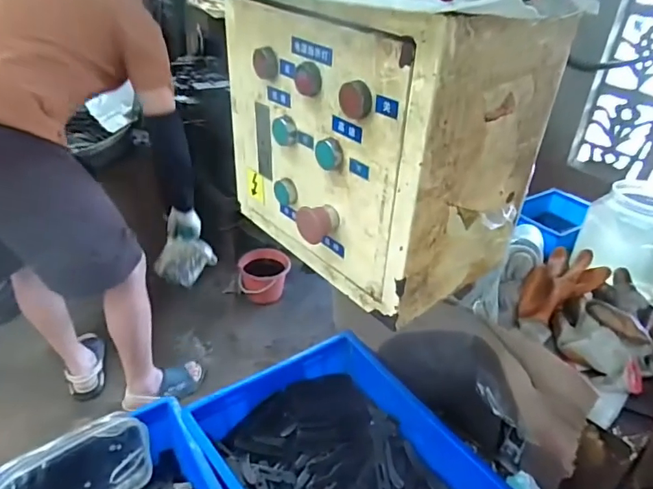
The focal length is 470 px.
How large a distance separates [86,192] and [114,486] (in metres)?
0.78

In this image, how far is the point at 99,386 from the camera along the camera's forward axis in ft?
5.48

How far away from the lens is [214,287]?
2048 millimetres

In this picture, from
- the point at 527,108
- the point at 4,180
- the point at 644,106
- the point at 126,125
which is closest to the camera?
the point at 527,108

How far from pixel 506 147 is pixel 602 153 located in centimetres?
234.1

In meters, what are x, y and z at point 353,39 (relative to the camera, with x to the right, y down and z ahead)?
(0.023, -0.164, 0.376)

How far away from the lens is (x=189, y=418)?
2.314 ft

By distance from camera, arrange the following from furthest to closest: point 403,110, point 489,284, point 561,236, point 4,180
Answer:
1. point 4,180
2. point 561,236
3. point 489,284
4. point 403,110

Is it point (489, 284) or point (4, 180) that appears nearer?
point (489, 284)

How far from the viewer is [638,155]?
2.22 metres

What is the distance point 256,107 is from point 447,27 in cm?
26.4

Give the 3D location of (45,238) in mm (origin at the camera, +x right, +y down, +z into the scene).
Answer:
(-704, -15, 1221)

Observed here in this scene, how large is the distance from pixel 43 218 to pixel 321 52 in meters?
1.04

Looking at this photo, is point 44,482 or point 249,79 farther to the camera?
point 44,482

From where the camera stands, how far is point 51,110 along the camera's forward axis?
112.3 cm

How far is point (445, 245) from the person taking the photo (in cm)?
45.4

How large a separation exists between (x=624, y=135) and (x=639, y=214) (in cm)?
191.4

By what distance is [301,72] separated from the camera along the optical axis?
426mm

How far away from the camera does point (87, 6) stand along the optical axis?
3.728 feet

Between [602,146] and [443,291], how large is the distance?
2338 millimetres

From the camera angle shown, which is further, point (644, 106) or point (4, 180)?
point (644, 106)

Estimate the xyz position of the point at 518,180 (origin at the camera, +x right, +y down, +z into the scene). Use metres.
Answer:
(0.206, -0.069, 0.493)

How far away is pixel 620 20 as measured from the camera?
209.2 centimetres
